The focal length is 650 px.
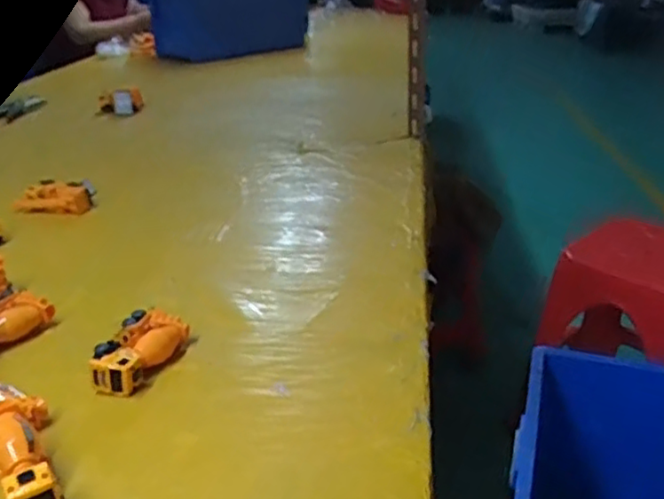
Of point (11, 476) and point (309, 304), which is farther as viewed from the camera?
point (309, 304)

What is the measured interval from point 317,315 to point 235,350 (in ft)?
0.320

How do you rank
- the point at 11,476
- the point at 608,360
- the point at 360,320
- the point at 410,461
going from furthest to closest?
1. the point at 608,360
2. the point at 360,320
3. the point at 410,461
4. the point at 11,476

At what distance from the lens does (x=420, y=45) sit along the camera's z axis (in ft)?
4.131

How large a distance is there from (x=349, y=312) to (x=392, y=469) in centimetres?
23.1

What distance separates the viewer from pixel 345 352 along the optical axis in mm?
647

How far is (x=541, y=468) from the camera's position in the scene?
3.153 ft

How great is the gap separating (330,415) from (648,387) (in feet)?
1.661

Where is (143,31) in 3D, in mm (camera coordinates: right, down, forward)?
(-774, -894, 2664)

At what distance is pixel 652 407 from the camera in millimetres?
866

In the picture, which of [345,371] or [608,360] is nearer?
[345,371]

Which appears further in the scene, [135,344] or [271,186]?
[271,186]

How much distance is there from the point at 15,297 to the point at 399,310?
0.424m

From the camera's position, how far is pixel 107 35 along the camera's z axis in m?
2.612

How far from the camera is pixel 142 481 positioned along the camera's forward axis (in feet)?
1.658

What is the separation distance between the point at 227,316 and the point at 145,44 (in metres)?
2.241

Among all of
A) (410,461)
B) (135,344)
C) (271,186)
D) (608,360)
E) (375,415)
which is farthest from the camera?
(271,186)

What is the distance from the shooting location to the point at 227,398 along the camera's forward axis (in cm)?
59.8

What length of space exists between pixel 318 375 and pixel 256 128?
3.376 feet

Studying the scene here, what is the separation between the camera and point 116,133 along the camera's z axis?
157.6 centimetres

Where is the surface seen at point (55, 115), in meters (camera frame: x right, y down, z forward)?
(-0.684, -0.330, 1.605)

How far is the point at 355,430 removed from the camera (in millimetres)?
547

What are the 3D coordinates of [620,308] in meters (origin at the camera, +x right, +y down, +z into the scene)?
(0.586, 0.120, 1.320)
